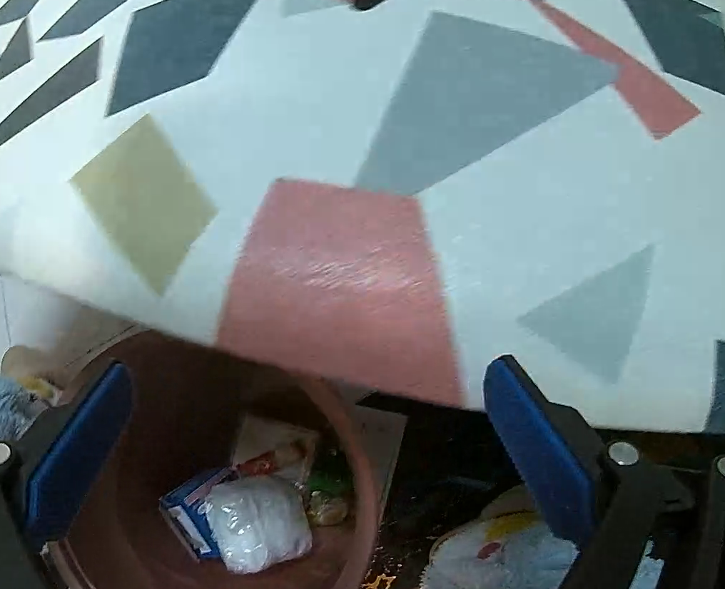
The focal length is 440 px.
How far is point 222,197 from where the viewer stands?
6.31 inches

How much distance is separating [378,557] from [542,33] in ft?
1.96

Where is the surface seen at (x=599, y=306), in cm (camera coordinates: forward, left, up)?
(13.4, -8.0, -0.6)

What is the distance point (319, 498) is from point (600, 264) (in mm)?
416

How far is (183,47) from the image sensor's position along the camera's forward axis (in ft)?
0.68

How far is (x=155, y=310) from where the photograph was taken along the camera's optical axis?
150 millimetres

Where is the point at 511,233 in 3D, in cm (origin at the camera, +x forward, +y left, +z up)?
(14.7, -5.2, 2.0)

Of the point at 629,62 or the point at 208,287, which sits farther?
the point at 629,62

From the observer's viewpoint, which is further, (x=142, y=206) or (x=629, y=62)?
(x=629, y=62)

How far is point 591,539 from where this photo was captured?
2.15 inches

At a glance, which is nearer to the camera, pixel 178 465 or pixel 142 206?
pixel 142 206

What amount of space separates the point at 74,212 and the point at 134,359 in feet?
0.58

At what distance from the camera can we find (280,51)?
0.20 m

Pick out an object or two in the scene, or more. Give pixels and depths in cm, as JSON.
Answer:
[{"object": "white plastic bag", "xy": [263, 525], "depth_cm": 39.6}]

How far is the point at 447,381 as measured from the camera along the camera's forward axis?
0.14m

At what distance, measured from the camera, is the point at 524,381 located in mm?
101

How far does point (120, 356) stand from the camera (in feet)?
0.97

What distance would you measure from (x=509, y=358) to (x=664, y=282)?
0.264ft
